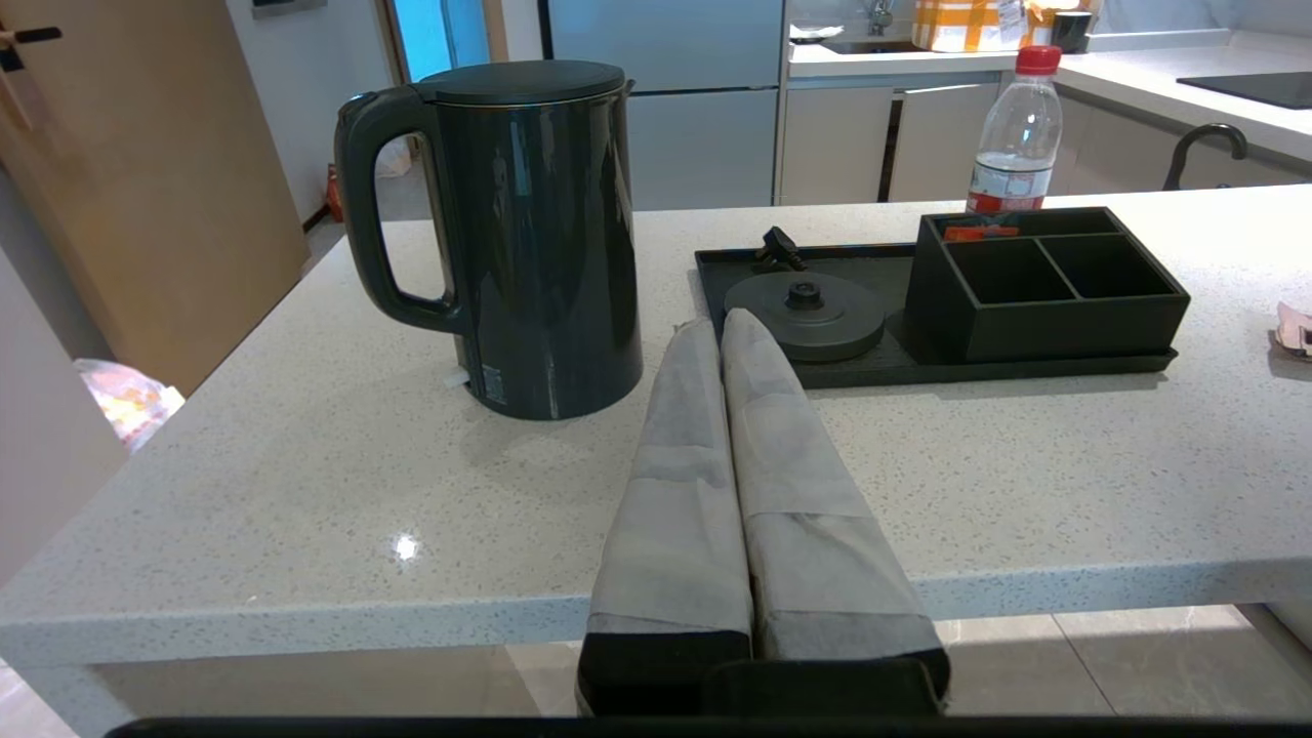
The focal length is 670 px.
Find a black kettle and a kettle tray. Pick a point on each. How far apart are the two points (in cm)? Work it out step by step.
Black kettle: pixel (534, 235), depth ≈ 41.7 cm
Kettle tray: pixel (860, 370), depth ≈ 51.1 cm
Offset across the image ≈ 24.6 cm
Depth offset = 51.1 − 41.7 = 9.4 cm
Straight-line distance = √(offset across the image² + depth offset²) = √(24.6² + 9.4²) = 26.3 cm
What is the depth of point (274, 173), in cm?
258.5
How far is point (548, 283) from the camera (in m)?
0.435
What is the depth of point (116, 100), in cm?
176.4
